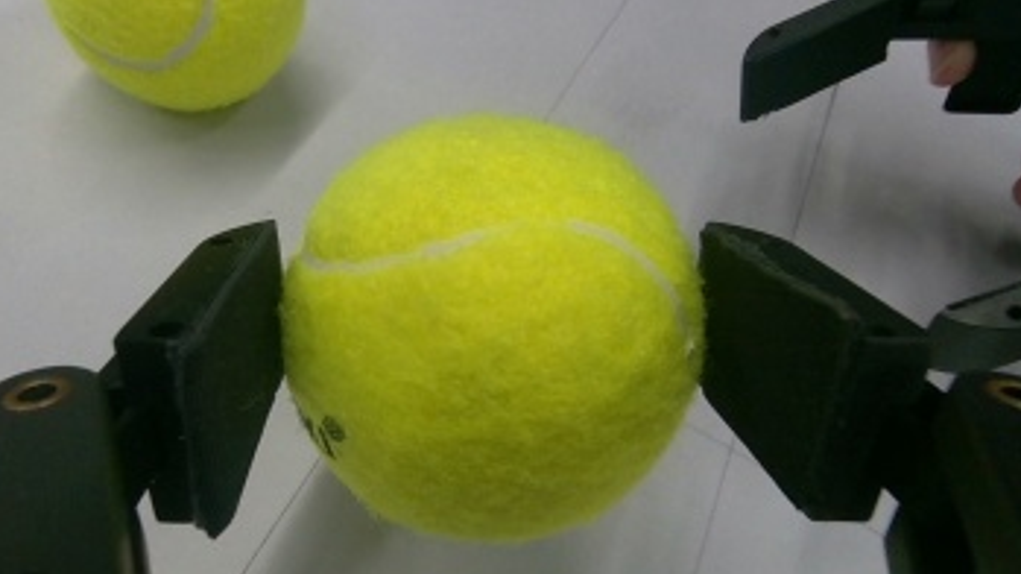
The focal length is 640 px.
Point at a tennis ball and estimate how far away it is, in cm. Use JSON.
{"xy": [492, 303], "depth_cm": 6.7}
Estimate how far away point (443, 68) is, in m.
0.224
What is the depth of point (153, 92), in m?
0.167
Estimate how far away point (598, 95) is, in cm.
23.4
